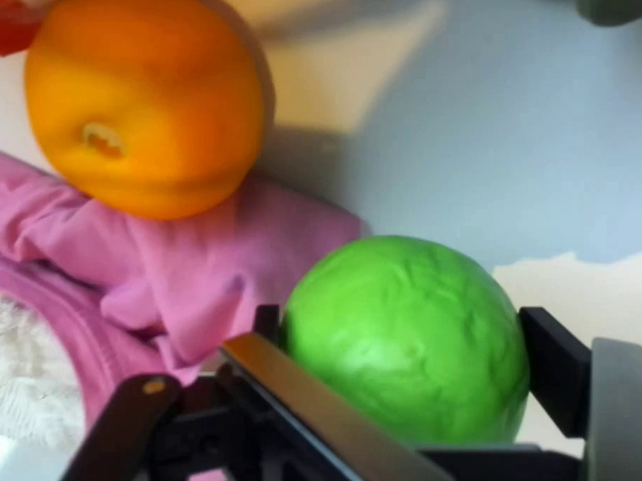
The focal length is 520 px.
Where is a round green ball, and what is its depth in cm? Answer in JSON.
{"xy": [403, 327], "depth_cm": 12.2}
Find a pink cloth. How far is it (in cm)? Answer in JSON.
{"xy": [143, 288], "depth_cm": 21.4}
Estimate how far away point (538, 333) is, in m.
0.151
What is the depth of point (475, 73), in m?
0.171
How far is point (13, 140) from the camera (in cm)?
24.5
